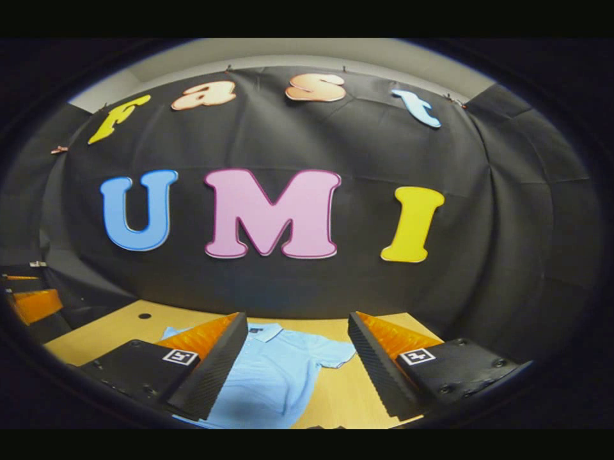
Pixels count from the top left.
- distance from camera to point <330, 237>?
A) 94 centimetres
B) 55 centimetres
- B)
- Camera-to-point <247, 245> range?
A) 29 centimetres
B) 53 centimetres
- B)
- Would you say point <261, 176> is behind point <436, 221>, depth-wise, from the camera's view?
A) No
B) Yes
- A)
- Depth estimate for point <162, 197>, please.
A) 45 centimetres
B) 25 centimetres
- A)
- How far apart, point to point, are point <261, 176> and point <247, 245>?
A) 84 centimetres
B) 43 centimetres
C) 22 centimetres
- C)
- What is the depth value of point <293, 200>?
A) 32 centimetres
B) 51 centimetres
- B)
